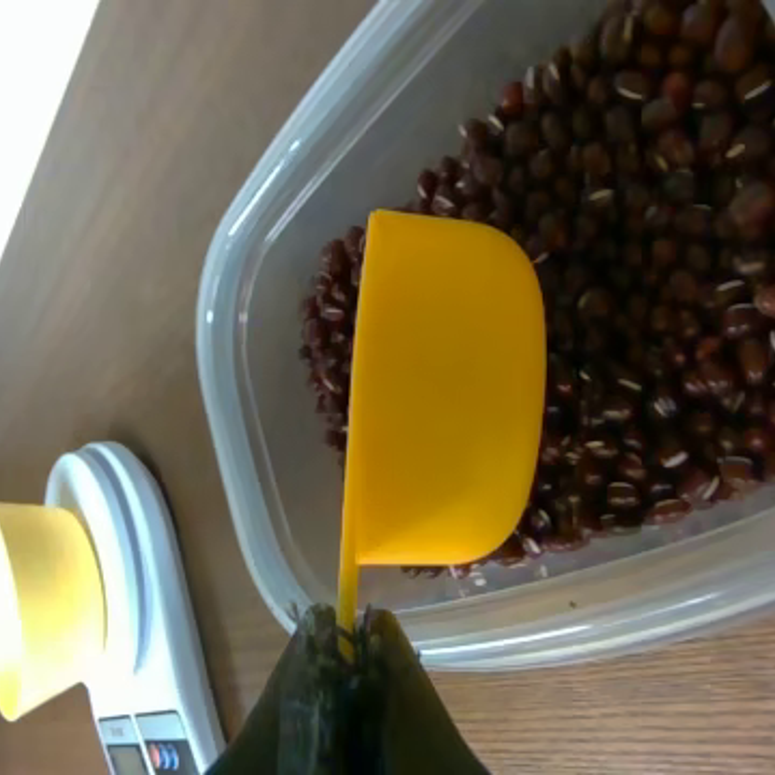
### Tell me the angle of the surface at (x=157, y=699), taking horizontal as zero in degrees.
4 degrees.

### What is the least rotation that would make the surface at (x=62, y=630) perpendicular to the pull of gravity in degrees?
78 degrees.

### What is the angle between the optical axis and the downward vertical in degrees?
48 degrees.

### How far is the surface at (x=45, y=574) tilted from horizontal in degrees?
77 degrees.

